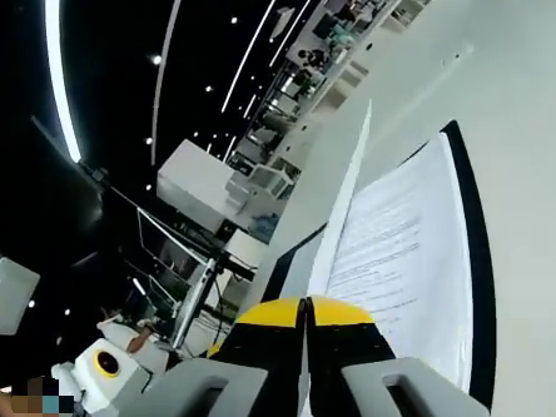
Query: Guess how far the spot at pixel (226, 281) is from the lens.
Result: 218.4 centimeters
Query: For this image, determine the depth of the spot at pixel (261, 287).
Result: 63.8 centimeters
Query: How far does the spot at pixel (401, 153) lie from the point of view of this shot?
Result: 33.3 centimeters
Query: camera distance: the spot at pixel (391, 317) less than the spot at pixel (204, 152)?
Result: Yes
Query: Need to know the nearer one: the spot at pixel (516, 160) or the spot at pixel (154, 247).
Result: The spot at pixel (516, 160)
